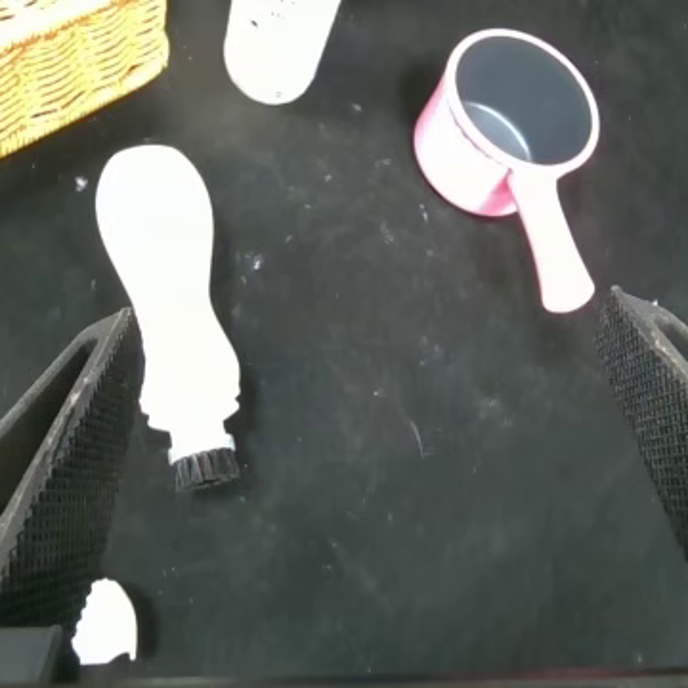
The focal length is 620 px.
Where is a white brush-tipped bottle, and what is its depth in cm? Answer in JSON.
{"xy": [151, 197], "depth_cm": 26.4}
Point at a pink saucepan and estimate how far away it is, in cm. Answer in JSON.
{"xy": [509, 125], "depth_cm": 35.8}
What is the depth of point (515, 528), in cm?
29.1
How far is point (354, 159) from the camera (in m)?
0.34
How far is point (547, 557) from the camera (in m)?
0.29
